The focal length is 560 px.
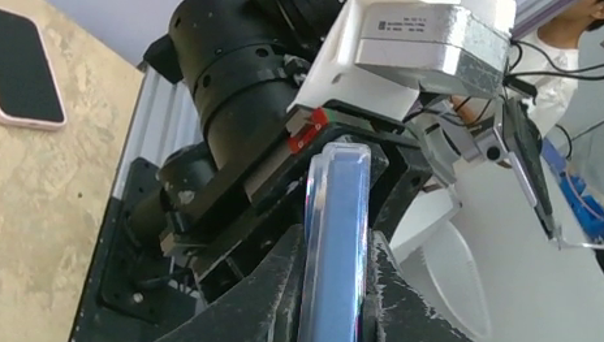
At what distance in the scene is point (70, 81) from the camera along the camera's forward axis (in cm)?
68.5

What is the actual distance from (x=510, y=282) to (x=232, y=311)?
8.930 feet

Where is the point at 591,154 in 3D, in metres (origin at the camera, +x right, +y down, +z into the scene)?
(1.597, -0.091, 2.915)

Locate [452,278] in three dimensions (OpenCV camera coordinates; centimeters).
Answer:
(35.2, 25.1, 128.3)

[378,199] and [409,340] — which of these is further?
[378,199]

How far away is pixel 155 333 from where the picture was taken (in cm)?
58.1

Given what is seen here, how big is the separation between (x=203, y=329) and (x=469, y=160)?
2.966 feet

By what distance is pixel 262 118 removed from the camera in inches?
9.44

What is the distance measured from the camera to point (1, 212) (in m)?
0.53

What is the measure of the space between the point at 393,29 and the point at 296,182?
68 millimetres

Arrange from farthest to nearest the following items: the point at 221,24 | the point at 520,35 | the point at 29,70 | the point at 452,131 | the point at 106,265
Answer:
the point at 452,131 > the point at 520,35 > the point at 29,70 > the point at 106,265 > the point at 221,24

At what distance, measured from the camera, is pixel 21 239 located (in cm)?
53.1

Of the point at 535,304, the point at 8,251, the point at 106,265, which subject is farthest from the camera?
the point at 535,304

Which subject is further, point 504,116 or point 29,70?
point 504,116

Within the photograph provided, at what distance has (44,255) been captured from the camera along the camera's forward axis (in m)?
0.54

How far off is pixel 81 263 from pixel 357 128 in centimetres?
43.7

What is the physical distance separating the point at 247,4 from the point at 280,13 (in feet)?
0.06

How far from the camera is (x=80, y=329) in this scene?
0.53 metres

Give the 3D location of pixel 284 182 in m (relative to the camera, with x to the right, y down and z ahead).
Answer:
(-0.006, 0.004, 0.214)

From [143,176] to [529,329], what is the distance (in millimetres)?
2225

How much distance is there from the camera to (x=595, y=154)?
2899mm

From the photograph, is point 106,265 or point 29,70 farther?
point 29,70

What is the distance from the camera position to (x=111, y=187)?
64.8 centimetres
